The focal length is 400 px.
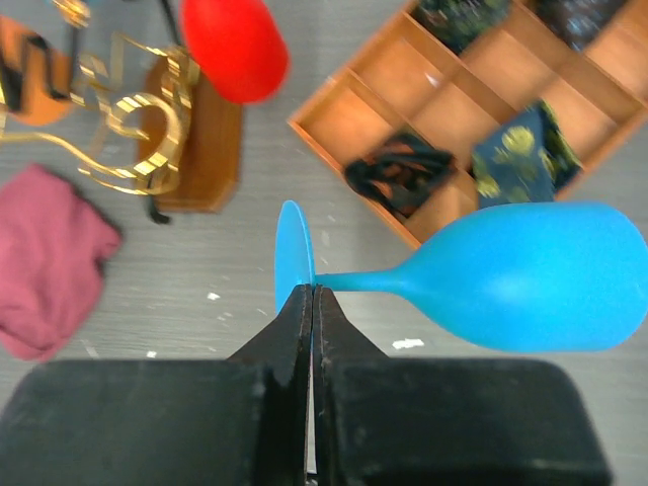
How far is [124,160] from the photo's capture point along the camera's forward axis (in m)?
0.516

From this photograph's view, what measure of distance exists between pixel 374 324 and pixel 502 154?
0.221m

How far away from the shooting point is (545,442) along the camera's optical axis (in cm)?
3.0

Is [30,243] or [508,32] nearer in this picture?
[508,32]

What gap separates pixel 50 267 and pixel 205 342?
0.729 feet

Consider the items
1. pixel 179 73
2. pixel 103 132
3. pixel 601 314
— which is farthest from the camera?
pixel 103 132

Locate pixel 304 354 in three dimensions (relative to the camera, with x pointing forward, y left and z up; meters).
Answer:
(0.086, 0.003, -0.023)

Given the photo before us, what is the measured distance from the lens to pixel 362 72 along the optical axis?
0.464 metres

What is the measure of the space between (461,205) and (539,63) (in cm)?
18.3

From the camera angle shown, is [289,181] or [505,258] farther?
[289,181]

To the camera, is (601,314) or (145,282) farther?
(145,282)

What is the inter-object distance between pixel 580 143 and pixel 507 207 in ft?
1.015

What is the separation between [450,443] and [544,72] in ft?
1.711

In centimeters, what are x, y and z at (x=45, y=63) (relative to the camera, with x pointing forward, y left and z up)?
(27.2, 18.9, 12.8)

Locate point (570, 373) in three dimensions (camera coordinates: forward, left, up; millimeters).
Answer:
(413, -265, -132)

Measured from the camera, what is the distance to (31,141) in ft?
1.774

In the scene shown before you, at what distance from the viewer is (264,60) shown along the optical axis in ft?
1.111

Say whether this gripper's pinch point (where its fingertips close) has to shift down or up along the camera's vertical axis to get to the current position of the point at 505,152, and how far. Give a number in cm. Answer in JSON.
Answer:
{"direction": "up", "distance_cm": 10.6}

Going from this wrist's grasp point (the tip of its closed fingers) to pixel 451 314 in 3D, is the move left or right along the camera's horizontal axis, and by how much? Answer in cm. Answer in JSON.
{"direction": "right", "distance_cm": 6.2}

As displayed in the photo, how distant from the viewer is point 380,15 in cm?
48.3

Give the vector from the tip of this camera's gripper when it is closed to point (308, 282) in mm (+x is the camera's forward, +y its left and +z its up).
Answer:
(1, 2, 4)

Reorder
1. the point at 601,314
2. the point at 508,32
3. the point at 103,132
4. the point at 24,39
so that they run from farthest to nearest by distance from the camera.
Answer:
the point at 103,132
the point at 508,32
the point at 24,39
the point at 601,314

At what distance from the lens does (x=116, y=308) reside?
1.639 ft

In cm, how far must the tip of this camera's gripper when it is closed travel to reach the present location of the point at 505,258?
8.9

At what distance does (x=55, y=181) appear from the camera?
500 mm

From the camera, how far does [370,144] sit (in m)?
0.469

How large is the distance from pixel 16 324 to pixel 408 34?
581 mm
